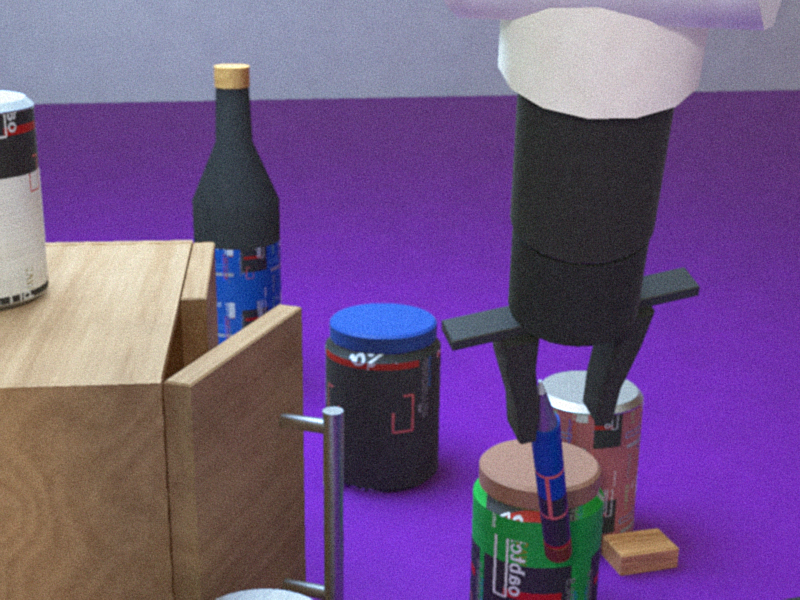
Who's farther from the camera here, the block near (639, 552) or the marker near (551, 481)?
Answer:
The block.
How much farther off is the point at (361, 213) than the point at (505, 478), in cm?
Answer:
110.1 centimeters.
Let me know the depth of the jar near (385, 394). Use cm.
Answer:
84.6 centimeters.
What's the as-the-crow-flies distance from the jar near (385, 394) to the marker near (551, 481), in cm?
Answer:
29.9 centimeters.
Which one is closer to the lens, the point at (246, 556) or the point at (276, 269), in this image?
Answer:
The point at (246, 556).
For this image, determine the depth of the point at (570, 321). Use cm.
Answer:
46.4 centimeters.
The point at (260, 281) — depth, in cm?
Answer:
99.5 centimeters.
